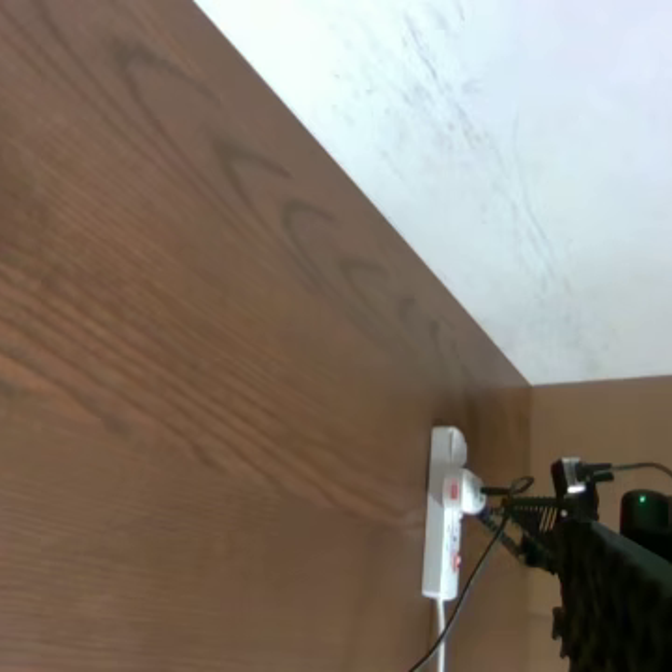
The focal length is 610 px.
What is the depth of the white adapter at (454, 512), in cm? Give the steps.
Physical size ≈ 20.5 cm
Edges: (449, 600), (459, 431)
Apparent size = √((459 − 449)² + (600 − 431)²) = 169 px
Distance from the camera = focal length × physical size ÷ apparent size = 610 × 20.5 ÷ 169 = 74.0 cm
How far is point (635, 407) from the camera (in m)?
1.051
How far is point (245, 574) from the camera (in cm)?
47.5
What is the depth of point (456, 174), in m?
0.652
